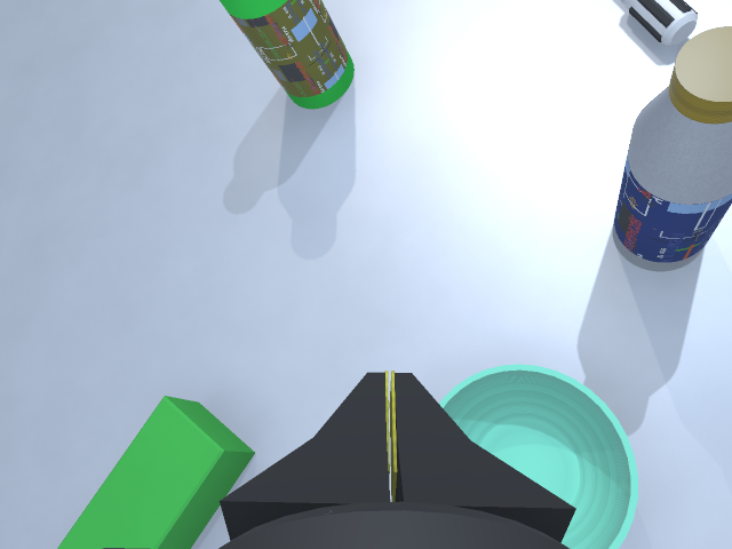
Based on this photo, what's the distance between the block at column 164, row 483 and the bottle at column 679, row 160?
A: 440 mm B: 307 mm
B
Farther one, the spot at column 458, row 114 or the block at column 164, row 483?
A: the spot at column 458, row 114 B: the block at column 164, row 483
A
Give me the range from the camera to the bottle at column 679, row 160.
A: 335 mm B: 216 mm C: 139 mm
B
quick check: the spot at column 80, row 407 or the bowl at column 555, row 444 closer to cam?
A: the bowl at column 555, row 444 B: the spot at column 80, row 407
A
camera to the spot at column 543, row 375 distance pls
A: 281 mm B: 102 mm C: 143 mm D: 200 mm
A
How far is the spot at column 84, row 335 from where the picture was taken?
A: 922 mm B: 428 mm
B
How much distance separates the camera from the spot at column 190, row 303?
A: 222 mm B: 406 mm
B
